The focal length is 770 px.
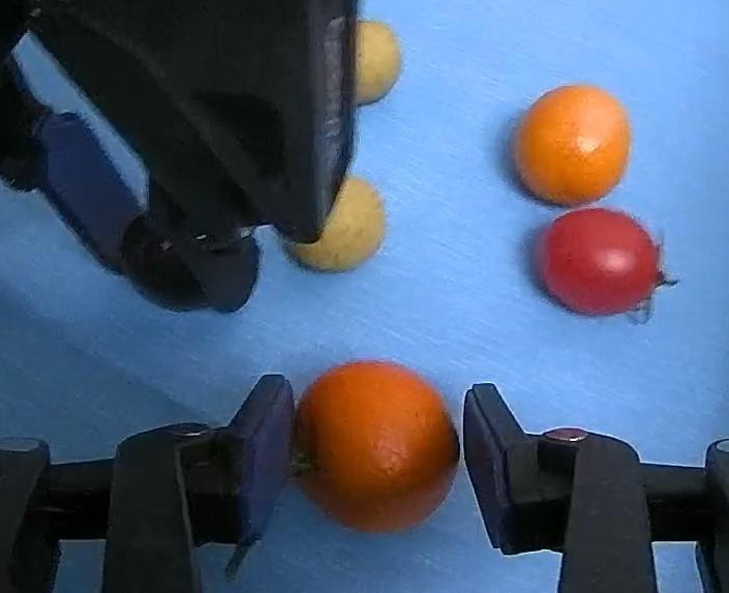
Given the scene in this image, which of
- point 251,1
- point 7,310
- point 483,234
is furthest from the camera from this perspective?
point 483,234

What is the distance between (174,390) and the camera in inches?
7.82

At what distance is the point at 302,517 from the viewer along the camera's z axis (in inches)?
7.29

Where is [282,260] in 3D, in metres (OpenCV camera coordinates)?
(-0.024, -0.010, 0.222)

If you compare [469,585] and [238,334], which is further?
[238,334]

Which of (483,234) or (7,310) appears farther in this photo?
(483,234)

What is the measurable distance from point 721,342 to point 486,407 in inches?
5.05

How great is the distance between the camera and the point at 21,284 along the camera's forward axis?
20.9cm

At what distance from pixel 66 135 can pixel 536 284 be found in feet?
0.454

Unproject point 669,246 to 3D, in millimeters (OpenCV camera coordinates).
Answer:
(100, -15, 239)

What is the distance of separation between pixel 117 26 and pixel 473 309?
0.497 feet

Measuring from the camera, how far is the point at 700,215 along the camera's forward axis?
0.809 ft

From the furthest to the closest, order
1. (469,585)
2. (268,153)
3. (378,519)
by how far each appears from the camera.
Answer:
1. (469,585)
2. (378,519)
3. (268,153)

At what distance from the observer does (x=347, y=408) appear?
14.1 centimetres

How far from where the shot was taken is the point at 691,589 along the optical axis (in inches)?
6.85

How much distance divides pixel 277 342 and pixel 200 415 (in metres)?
0.030

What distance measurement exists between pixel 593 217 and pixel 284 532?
119 mm

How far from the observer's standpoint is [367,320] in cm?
21.5

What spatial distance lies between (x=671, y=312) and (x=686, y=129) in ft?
0.265

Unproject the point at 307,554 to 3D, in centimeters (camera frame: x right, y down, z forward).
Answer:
(-1.4, 6.3, 18.1)

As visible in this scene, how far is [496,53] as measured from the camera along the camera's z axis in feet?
0.900

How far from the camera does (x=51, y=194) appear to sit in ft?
0.548

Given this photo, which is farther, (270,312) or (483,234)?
(483,234)
